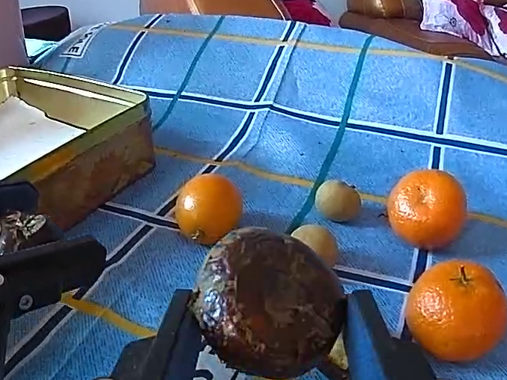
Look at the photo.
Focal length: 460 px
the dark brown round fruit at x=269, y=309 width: 3.7 centimetres
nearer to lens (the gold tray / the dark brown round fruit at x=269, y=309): The dark brown round fruit
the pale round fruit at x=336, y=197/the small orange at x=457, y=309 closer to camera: The small orange
